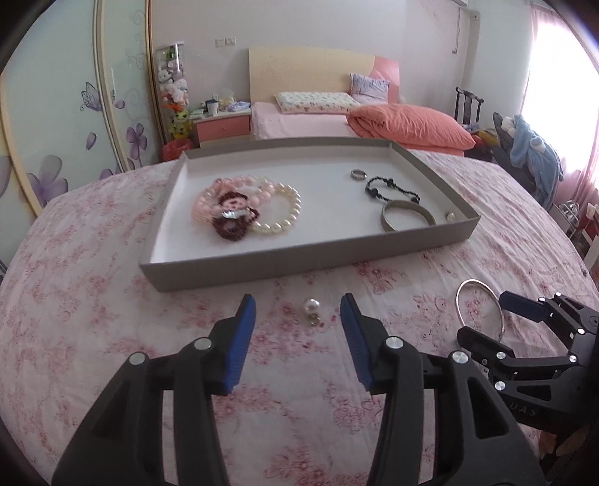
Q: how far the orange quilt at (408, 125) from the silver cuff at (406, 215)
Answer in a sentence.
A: Between the orange quilt at (408, 125) and the silver cuff at (406, 215), the distance is 41.5 inches.
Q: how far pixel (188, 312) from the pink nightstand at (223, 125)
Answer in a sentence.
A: Between pixel (188, 312) and the pink nightstand at (223, 125), the distance is 72.8 inches.
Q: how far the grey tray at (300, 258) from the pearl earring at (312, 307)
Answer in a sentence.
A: Between the grey tray at (300, 258) and the pearl earring at (312, 307), the distance is 1.4 inches.
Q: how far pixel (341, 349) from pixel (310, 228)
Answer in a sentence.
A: Between pixel (341, 349) and pixel (310, 228), the distance is 4.6 inches.
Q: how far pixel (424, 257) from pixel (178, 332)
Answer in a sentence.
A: Between pixel (424, 257) and pixel (178, 332), the distance is 8.8 inches.
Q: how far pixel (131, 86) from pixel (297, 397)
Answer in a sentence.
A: Between pixel (131, 86) and pixel (297, 397), the distance is 78.1 inches.
